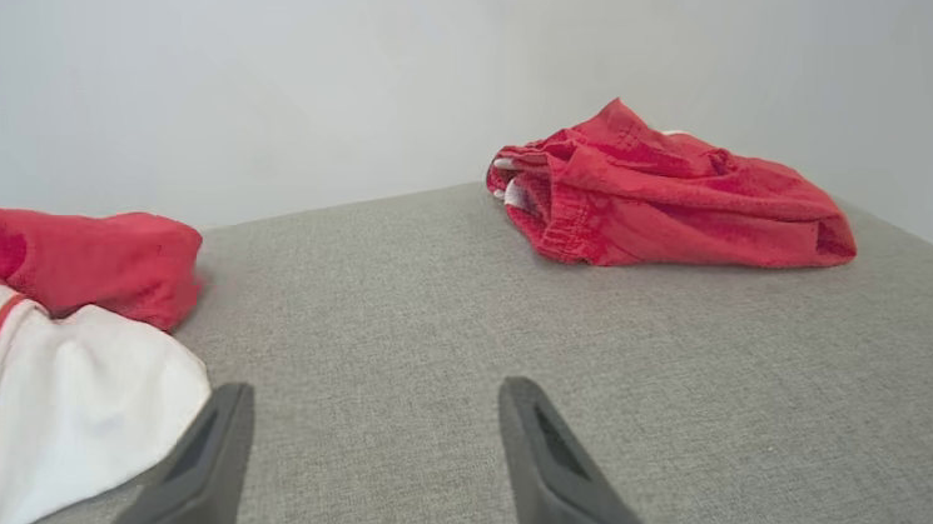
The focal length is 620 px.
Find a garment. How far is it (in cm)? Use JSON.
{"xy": [623, 193], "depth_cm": 28.5}
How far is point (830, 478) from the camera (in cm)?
19.8
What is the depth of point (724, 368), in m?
0.242
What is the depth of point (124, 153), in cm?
55.6
